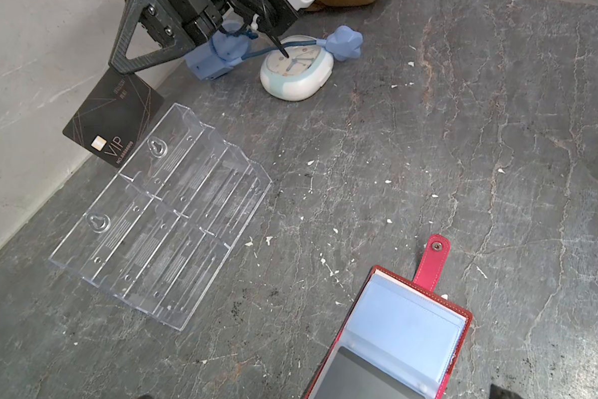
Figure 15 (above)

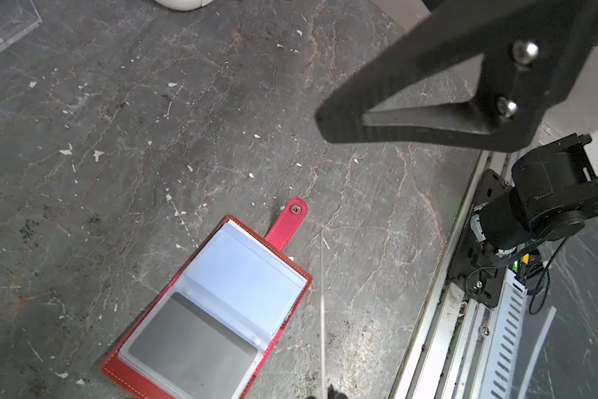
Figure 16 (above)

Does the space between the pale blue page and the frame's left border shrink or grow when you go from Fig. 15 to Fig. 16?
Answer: Shrink
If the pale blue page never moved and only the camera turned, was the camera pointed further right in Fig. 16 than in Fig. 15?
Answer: Yes
